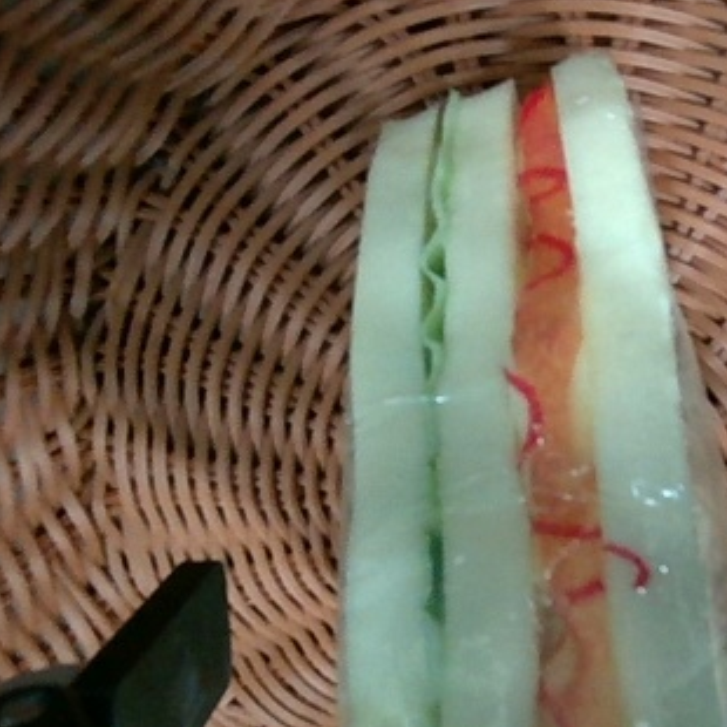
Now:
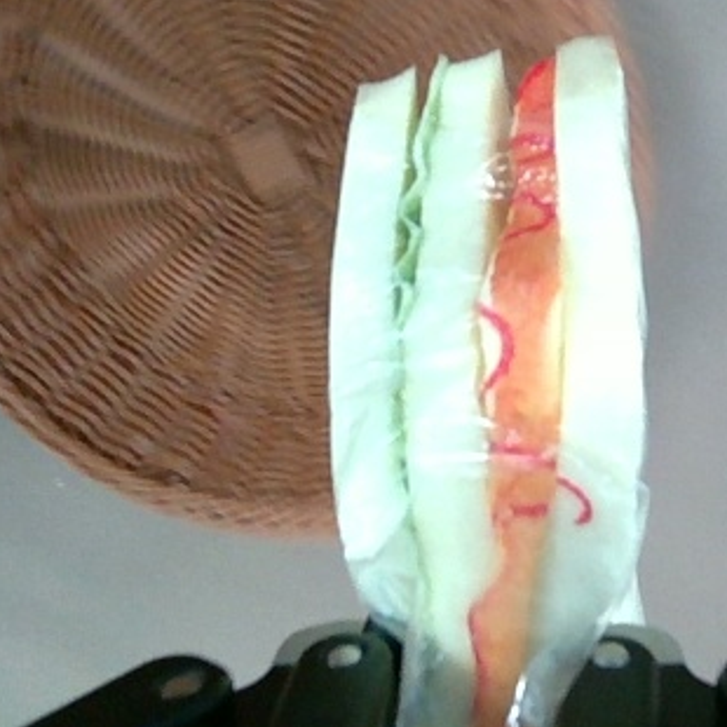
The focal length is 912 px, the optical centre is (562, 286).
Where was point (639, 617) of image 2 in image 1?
moved
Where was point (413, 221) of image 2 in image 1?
moved
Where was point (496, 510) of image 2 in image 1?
moved
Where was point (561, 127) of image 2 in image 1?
moved
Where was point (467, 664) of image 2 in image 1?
moved
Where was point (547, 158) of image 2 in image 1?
moved
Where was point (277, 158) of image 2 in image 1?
hidden
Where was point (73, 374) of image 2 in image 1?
out of view
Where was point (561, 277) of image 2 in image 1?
moved
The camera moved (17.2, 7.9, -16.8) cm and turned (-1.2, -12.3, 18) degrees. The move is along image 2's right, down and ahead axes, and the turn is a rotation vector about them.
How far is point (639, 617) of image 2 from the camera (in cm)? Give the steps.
Same point in image 1: it moved, so can't triangulate
Depth ≈ 13.2 cm
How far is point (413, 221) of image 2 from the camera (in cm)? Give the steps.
Same point in image 1: it moved, so can't triangulate
Depth ≈ 14.6 cm
